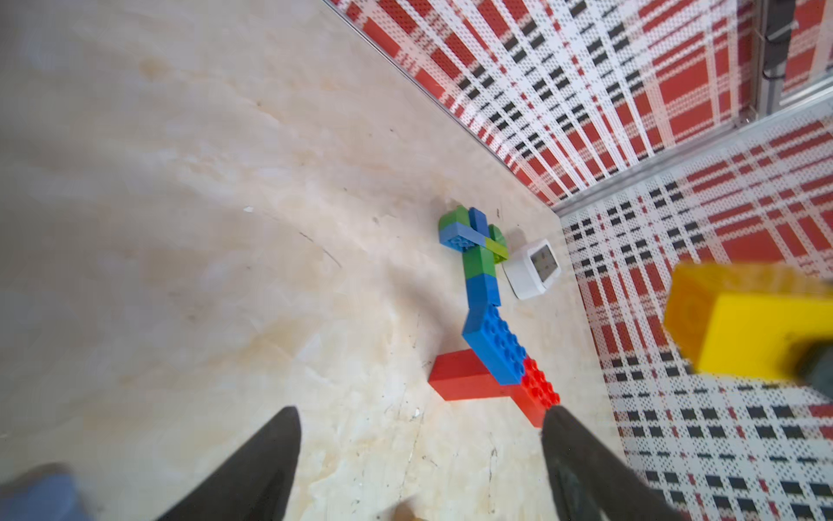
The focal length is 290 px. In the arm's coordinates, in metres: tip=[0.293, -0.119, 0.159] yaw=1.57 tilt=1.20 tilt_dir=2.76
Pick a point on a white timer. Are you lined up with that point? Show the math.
White timer: pixel (533, 268)
Going straight down, the gripper lands at: (259, 441)
Offset right in the picture ≈ 0.343 m
Offset up in the picture ≈ 0.236 m
Picture right, in the arm's axes = (cos(yaw), sin(yaw)) = (cos(1.57), sin(1.57)) = (0.001, 1.000)
Picture up, in the arm's axes = (-sin(yaw), cos(yaw)) = (-1.000, 0.001)
Move = offset right · picture right + offset up · picture up = 0.343 · (0.001, 1.000) + 0.236 · (-1.000, 0.001) = (-0.236, 0.343) m
Target = tip + move = (0.293, -0.119) + (-0.236, 0.343) = (0.057, 0.224) m
Distance to move = √((-0.236)² + 0.343²) = 0.416 m
Lined up (within 0.02 m)? 0.416 ≥ 0.02, so no
